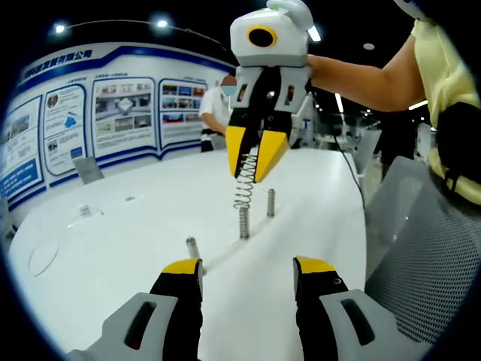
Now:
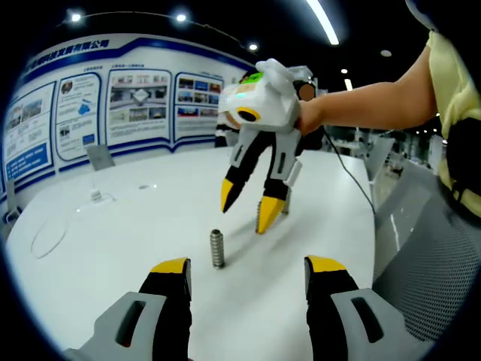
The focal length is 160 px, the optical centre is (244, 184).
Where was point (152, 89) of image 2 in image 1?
[137, 97]
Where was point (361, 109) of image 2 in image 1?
moved
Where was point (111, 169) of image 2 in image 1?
[100, 182]
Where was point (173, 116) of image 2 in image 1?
[158, 123]
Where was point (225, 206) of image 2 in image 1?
moved
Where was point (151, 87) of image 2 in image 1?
[135, 95]
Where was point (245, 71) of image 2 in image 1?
[227, 73]
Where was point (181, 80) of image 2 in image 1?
[165, 87]
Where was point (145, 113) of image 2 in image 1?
[130, 123]
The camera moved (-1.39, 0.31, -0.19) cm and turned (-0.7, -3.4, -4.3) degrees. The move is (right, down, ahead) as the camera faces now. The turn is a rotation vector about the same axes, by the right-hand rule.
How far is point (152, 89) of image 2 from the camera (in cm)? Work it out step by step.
Same point in image 1: (137, 97)
Lens distortion: too large to triangulate
Depth by eye ≈ 159.8 cm
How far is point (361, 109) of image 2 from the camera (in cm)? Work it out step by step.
Same point in image 1: it moved, so can't triangulate
Depth by eye ≈ 17.1 cm
